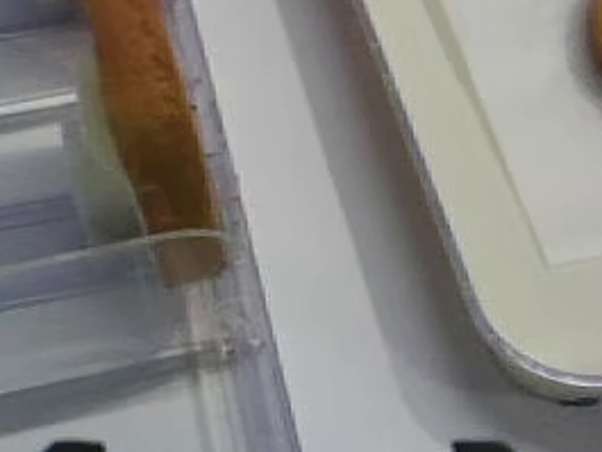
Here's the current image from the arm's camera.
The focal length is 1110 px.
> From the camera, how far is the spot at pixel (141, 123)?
The spot at pixel (141, 123) sits about 25.8 centimeters away.
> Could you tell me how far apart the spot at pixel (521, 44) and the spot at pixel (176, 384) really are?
~16.9 centimeters
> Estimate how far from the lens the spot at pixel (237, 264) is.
Around 33.5 centimeters.
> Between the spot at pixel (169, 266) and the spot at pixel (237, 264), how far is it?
Around 4.3 centimeters, point to point.
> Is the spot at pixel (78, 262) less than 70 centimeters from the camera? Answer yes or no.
yes
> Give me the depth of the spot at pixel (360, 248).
It's 33.8 centimeters away.
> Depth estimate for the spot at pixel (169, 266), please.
Depth: 29.5 centimeters.
